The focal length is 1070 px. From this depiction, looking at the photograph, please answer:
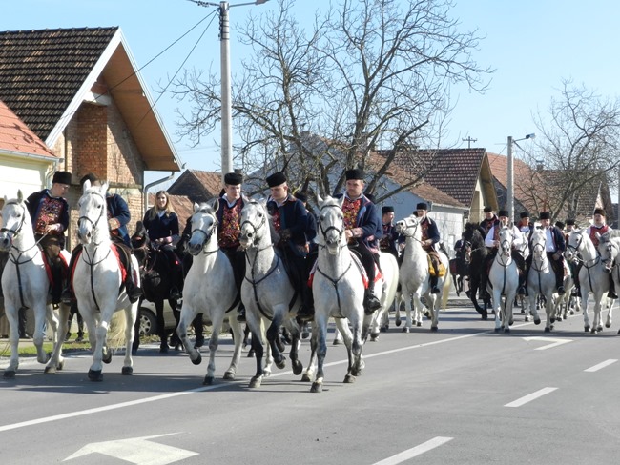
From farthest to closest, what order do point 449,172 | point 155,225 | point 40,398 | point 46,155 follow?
1. point 449,172
2. point 46,155
3. point 155,225
4. point 40,398

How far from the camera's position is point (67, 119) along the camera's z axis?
26922mm

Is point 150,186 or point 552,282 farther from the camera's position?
point 150,186

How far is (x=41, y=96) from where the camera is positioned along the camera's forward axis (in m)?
27.9

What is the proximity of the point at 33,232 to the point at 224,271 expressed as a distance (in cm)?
283

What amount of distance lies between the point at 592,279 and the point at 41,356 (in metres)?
12.4

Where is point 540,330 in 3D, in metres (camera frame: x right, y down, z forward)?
(4.86, 2.06, 22.61)

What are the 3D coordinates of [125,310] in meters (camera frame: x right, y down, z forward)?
(-2.52, 1.06, 14.63)

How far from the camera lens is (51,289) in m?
14.1

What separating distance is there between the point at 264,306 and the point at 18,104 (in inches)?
682

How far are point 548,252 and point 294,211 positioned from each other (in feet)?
38.0

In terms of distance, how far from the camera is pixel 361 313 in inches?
500

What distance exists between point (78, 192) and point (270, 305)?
17499mm

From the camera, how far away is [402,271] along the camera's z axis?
22375 millimetres

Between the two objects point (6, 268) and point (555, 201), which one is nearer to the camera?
point (6, 268)

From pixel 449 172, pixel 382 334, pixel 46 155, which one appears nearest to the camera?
pixel 382 334

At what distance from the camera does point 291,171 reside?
31.4 m

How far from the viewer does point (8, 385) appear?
508 inches

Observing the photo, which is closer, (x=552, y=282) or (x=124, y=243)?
(x=124, y=243)

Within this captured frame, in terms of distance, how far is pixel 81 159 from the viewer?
29859 mm

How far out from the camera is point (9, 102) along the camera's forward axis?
28.2m

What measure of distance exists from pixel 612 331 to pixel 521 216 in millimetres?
4648

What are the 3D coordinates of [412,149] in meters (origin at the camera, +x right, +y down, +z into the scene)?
(2.99, -2.43, 31.20)
